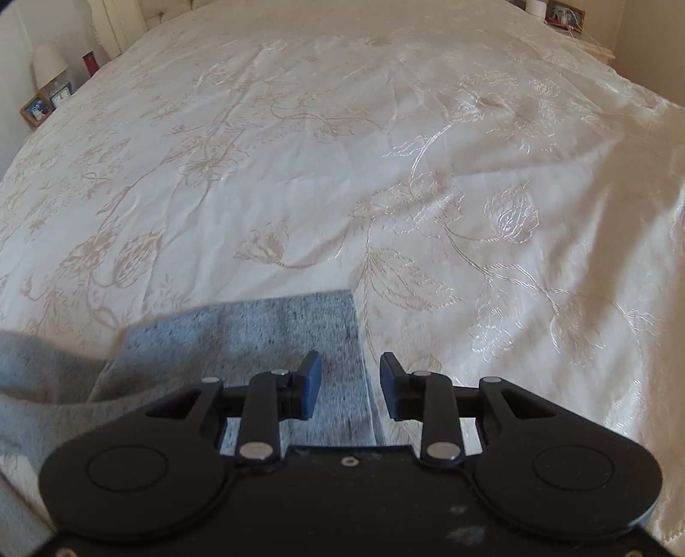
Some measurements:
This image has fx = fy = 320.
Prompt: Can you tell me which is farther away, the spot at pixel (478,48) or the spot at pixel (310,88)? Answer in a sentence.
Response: Of the spot at pixel (478,48) and the spot at pixel (310,88), the camera is farther from the spot at pixel (478,48).

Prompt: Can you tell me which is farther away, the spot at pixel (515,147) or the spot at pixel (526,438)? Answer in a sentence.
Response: Of the spot at pixel (515,147) and the spot at pixel (526,438), the camera is farther from the spot at pixel (515,147).

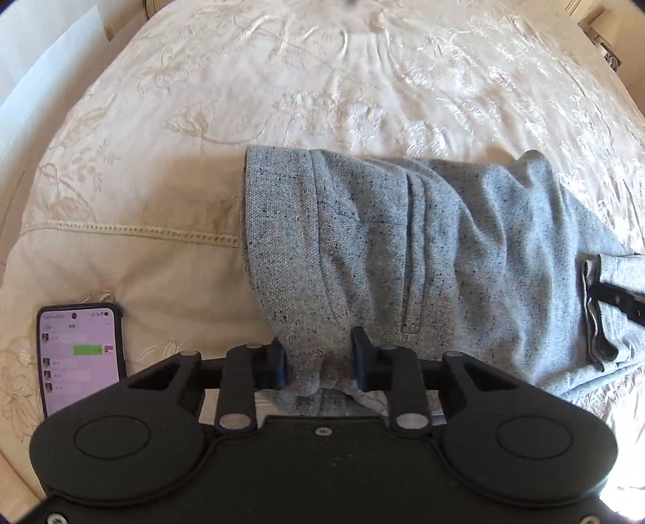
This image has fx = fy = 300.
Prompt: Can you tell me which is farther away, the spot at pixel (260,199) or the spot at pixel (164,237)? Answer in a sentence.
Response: Of the spot at pixel (260,199) and the spot at pixel (164,237), the camera is farther from the spot at pixel (164,237).

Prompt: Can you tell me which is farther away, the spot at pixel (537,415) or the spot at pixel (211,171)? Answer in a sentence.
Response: Of the spot at pixel (537,415) and the spot at pixel (211,171), the camera is farther from the spot at pixel (211,171).

